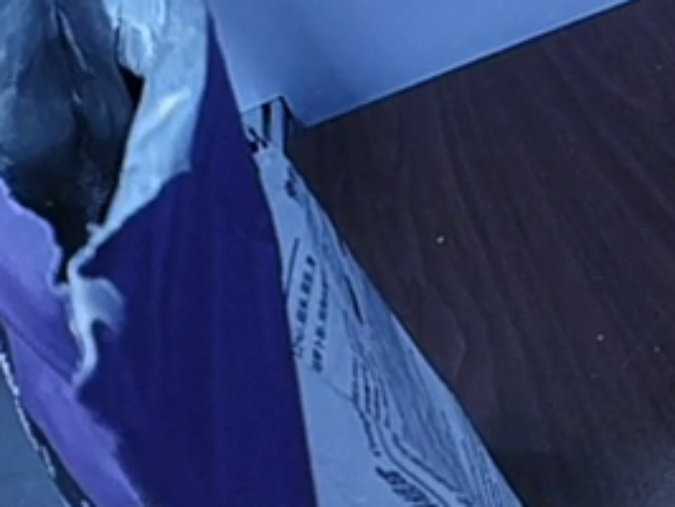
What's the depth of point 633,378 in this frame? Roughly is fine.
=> 16 inches.
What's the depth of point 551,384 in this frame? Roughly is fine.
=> 17 inches.
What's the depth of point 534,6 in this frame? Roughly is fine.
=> 28 inches.
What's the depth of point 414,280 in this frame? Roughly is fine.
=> 21 inches.
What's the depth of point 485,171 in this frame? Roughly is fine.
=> 23 inches.
